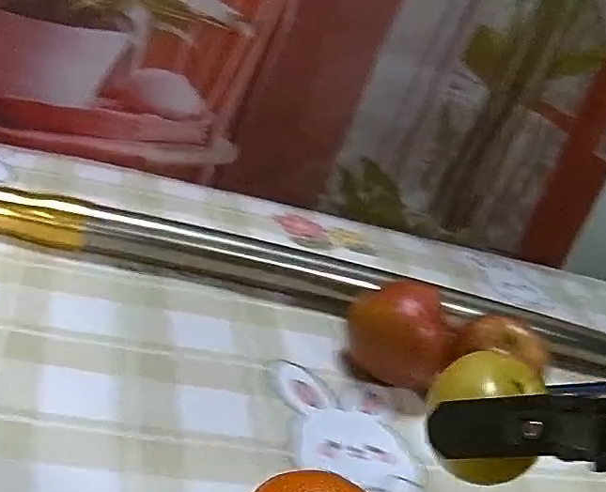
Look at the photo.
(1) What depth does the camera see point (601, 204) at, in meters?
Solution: 1.180 m.
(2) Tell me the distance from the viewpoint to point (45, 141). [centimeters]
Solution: 67.0 cm.
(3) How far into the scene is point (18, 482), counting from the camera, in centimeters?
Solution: 24.0 cm.
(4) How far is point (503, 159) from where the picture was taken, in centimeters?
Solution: 82.6 cm.
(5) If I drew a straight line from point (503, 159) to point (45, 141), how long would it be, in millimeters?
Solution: 525 mm.
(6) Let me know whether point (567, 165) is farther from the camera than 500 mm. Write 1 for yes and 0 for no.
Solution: 1
